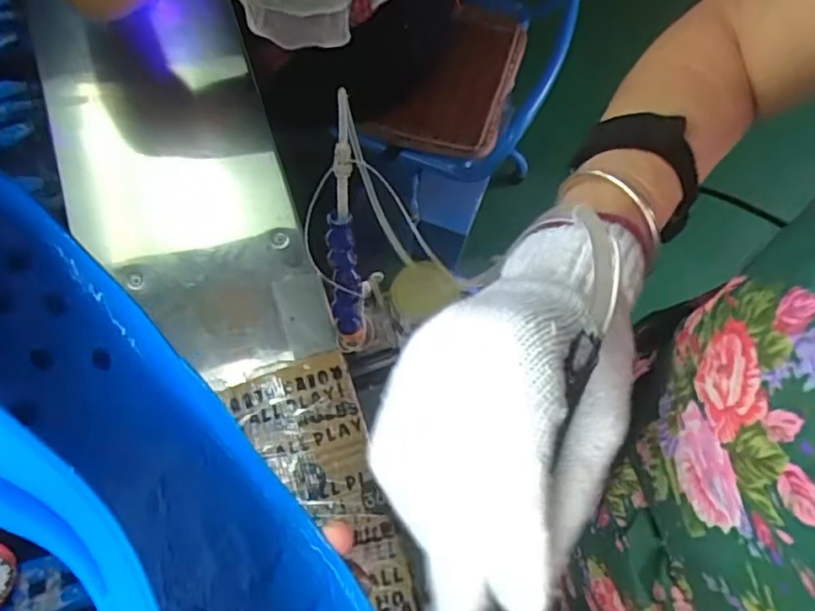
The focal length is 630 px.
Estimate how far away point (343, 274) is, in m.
0.572
